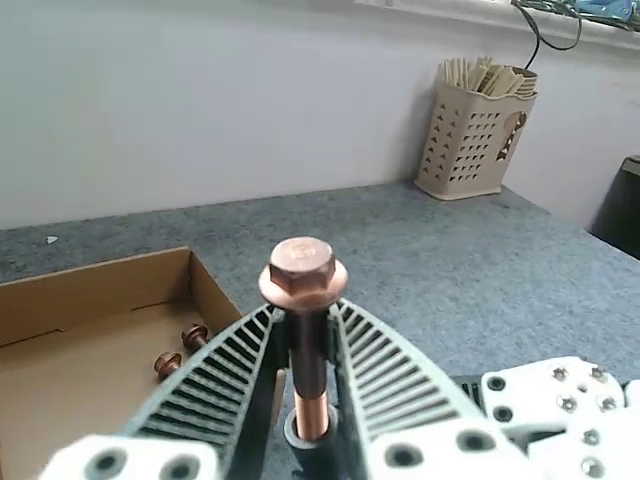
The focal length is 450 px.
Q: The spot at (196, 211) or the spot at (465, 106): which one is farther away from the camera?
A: the spot at (465, 106)
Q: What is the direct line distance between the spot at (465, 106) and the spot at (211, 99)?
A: 339 millimeters
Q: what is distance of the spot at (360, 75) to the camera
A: 551 millimeters
